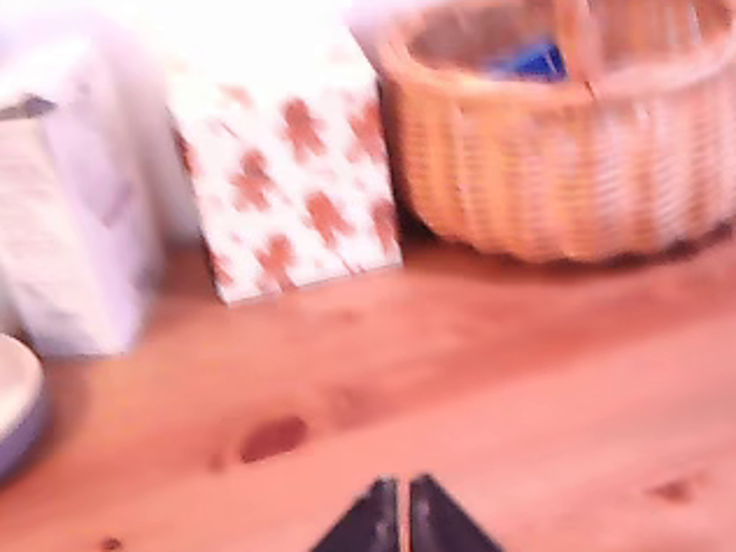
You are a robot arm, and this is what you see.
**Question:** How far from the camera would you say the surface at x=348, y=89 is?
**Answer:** 0.570 m

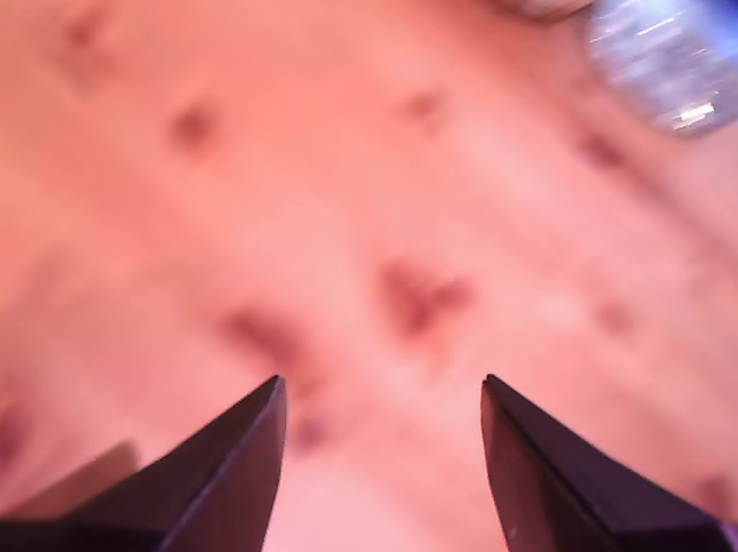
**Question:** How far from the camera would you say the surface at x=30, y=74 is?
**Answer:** 0.278 m

